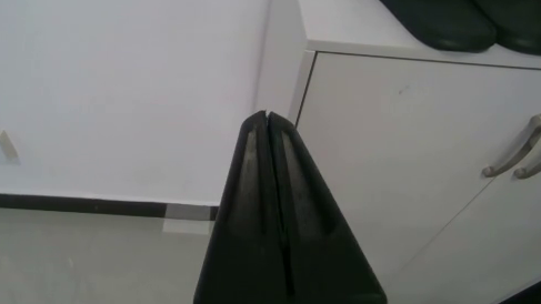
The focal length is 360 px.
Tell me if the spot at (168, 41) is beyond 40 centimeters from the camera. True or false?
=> True
